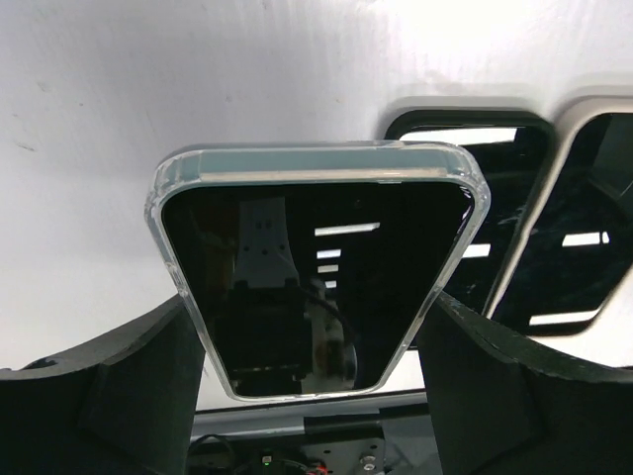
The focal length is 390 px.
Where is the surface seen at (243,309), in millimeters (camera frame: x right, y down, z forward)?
(-22, 19, 112)

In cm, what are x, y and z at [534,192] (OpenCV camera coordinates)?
(10.2, -2.4, 18.2)

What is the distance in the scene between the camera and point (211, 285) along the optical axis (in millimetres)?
102

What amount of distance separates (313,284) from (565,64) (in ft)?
0.467

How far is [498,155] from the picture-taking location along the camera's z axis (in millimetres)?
170

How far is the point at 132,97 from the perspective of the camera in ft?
0.508

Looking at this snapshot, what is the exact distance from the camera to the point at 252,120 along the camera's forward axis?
16.4cm

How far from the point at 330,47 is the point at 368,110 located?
0.029 metres

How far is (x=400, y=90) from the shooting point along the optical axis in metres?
0.160

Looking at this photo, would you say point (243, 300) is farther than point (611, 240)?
No

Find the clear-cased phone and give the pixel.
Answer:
(316, 287)

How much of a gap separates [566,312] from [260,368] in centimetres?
20.2

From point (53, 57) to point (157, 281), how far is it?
116 mm

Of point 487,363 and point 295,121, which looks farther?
point 295,121

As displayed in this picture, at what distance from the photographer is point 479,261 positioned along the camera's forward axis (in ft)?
0.678

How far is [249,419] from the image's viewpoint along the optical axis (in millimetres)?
313

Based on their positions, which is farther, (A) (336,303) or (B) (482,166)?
(B) (482,166)

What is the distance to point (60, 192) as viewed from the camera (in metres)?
0.179
